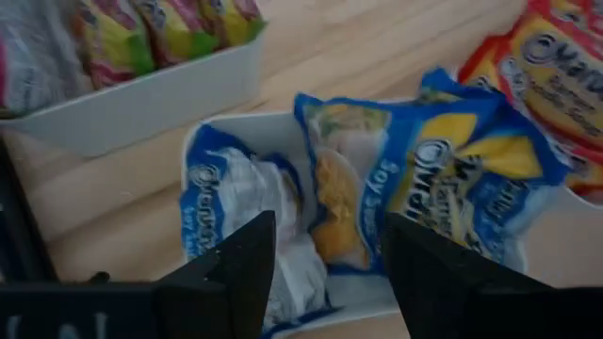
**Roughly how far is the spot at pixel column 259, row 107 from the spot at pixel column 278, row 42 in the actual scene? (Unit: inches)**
It comes to 3.1 in.

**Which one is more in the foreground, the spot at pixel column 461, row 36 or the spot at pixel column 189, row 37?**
The spot at pixel column 189, row 37 is in front.

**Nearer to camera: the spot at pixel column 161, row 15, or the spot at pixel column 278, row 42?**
The spot at pixel column 161, row 15 is closest.

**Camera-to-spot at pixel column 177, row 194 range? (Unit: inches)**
That's 10.0 in.

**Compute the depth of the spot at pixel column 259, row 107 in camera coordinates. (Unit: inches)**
It's 11.2 in away.

